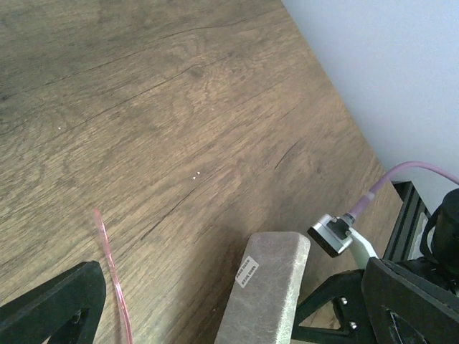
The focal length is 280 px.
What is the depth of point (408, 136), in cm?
52.3
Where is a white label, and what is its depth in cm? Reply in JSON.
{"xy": [249, 265], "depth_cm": 27.1}
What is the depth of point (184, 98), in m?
0.314
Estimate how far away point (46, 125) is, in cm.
22.9
